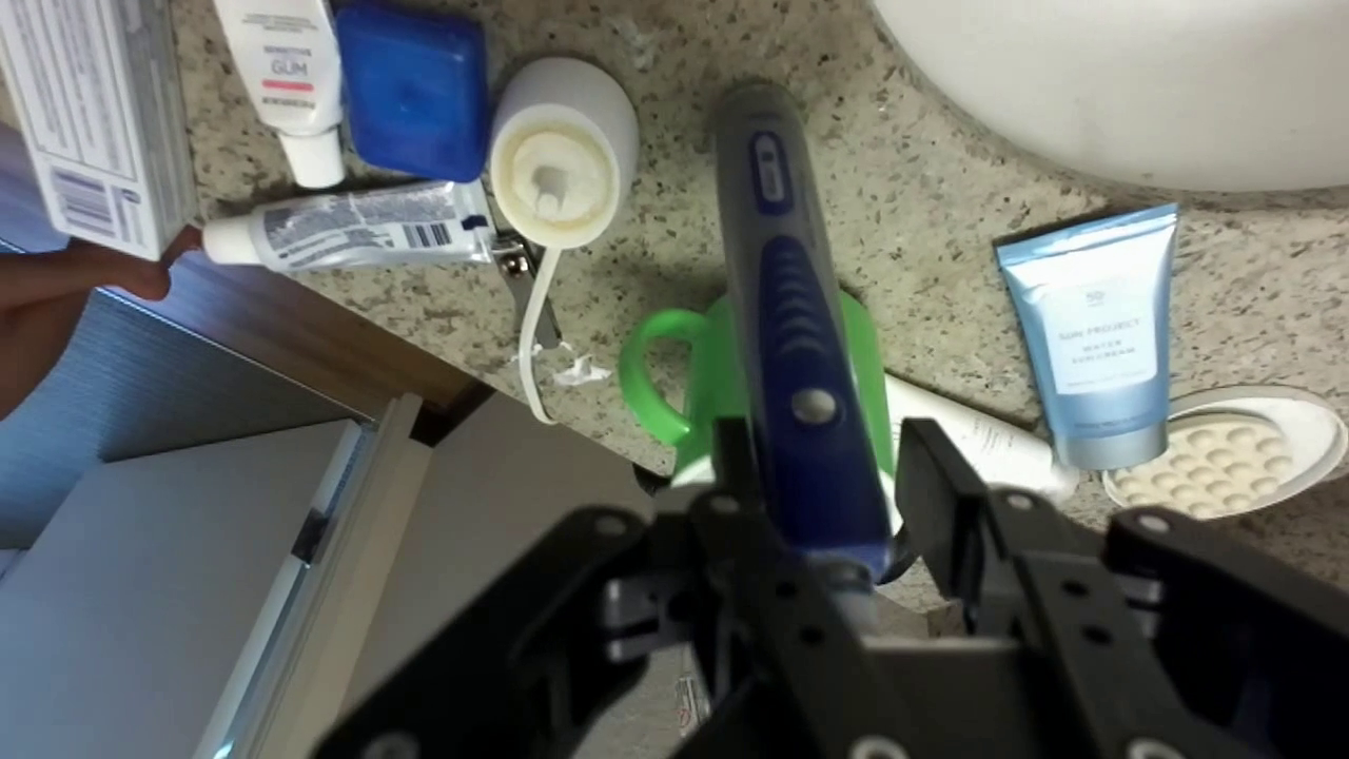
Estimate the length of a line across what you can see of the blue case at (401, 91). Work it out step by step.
Actual size ≈ 4.3 cm
Endpoints: (344, 91), (488, 91)
Apparent size = 488 - 344 = 144 px
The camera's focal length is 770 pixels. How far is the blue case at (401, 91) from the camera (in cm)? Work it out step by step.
Distance from the camera = focal length * actual size / apparent size = 770 * 4.3 / 144 = 23.0 cm
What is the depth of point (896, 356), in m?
0.32
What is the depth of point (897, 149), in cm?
24.9
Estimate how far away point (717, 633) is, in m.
0.10
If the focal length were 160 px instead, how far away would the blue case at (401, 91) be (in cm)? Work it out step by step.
Distance from the camera = focal length * actual size / apparent size = 160 * 4.3 / 144 = 4.8 cm
